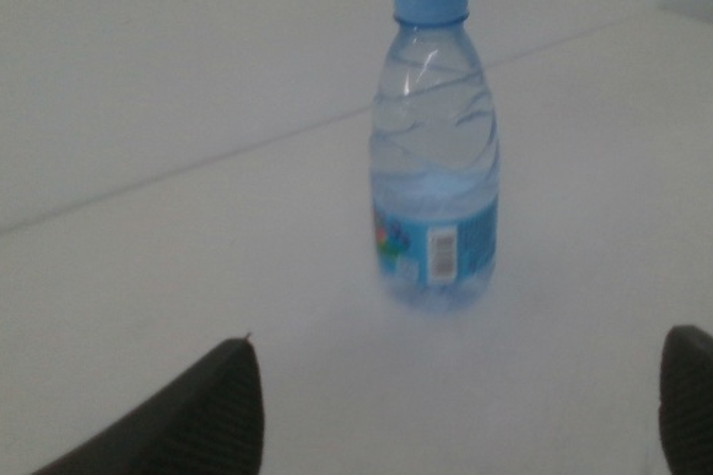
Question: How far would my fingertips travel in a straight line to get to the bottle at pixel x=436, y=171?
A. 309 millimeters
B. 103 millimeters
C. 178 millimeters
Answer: C

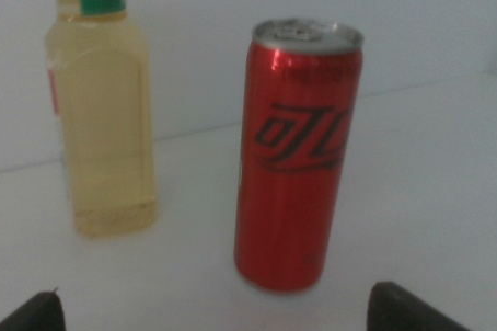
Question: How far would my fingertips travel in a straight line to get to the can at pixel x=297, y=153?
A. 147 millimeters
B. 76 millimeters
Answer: A

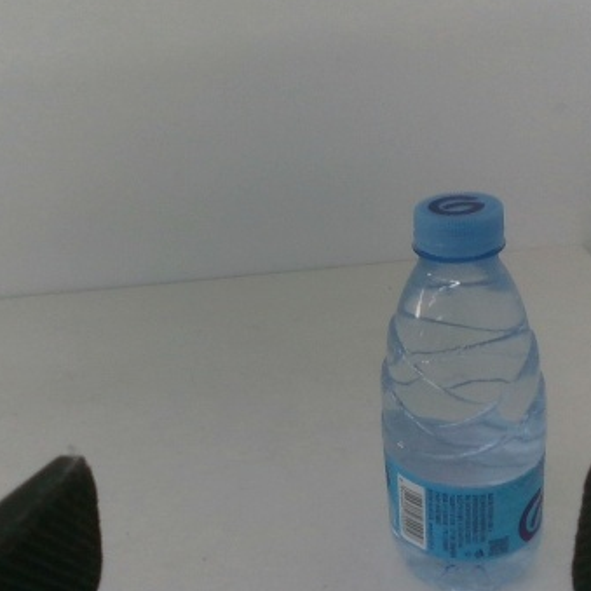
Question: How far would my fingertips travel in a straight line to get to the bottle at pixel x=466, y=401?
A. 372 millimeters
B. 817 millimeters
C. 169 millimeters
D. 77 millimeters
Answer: C

